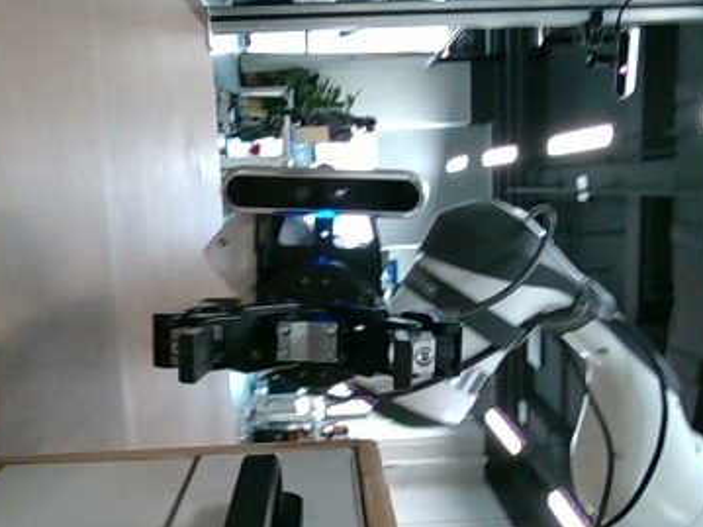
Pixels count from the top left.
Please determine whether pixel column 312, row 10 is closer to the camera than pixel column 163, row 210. no
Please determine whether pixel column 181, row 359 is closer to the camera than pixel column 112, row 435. yes
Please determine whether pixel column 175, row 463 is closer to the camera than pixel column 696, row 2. yes
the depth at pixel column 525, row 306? 55.4 cm
